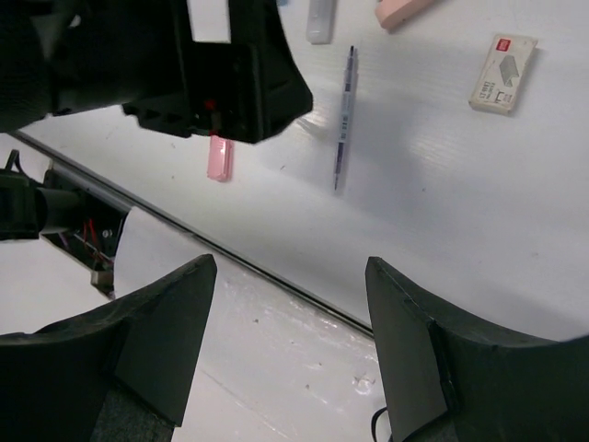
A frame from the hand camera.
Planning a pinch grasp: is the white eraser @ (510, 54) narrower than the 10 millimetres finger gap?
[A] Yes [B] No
[B] No
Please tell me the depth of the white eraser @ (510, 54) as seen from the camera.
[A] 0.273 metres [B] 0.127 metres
[A] 0.273 metres
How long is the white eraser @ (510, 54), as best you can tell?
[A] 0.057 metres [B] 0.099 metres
[A] 0.057 metres
